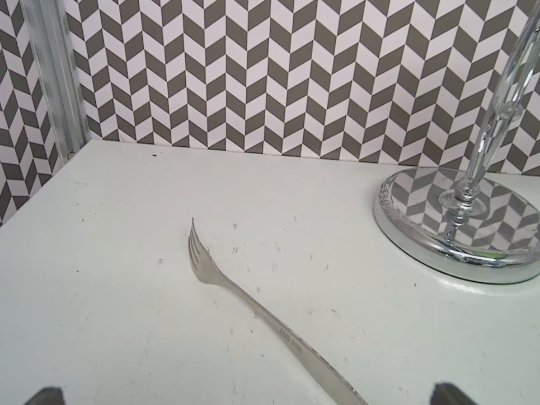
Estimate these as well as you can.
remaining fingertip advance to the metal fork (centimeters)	17
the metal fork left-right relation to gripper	left
